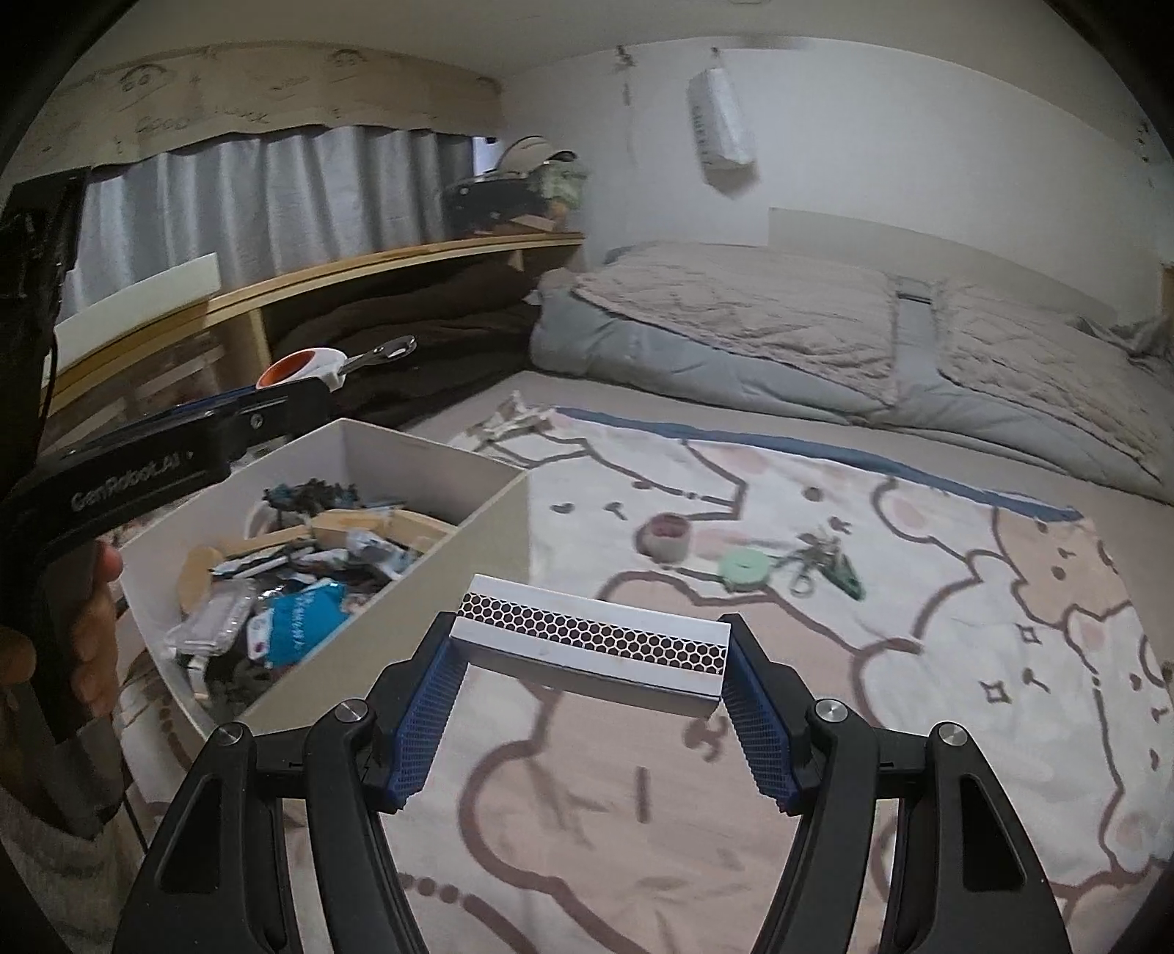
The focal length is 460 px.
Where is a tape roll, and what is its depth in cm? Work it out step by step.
Position in the image: (666, 536)
Opposite edges: (637, 533), (689, 543)
Apparent size = √((689 − 637)² + (543 − 533)²) = 53 px
Real size ≈ 5.2 cm
Depth = focal length × real size ÷ apparent size = 460 × 5.2 ÷ 53 = 45.1 cm
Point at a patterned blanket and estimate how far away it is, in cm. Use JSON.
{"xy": [918, 661], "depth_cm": 28.0}
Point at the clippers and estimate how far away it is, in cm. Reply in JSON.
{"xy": [323, 365], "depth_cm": 15.6}
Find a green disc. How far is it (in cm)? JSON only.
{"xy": [745, 567], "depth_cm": 40.8}
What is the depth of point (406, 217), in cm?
97.1
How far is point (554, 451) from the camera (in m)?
0.631
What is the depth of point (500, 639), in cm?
9.9
